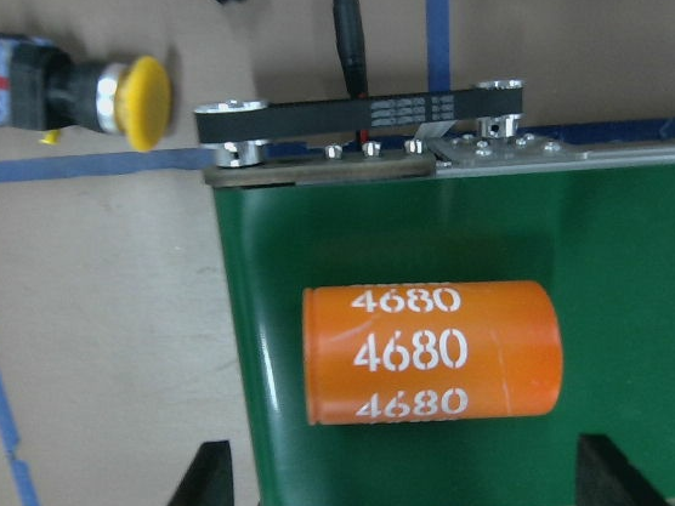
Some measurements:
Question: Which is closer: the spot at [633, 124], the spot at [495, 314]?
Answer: The spot at [495, 314].

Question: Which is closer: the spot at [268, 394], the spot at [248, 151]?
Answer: The spot at [248, 151].

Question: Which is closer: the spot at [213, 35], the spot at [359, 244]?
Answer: The spot at [359, 244].

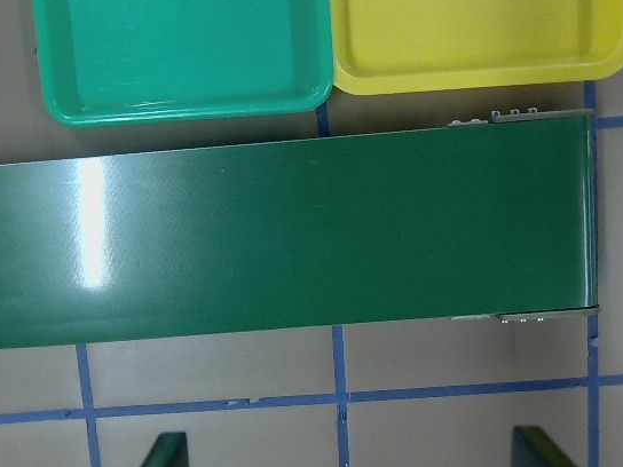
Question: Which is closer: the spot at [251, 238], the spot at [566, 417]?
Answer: The spot at [251, 238].

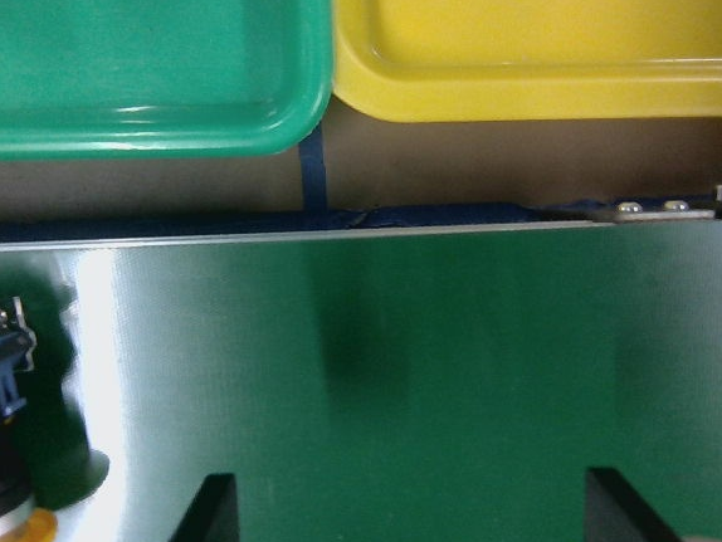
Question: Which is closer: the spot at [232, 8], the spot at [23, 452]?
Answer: The spot at [23, 452].

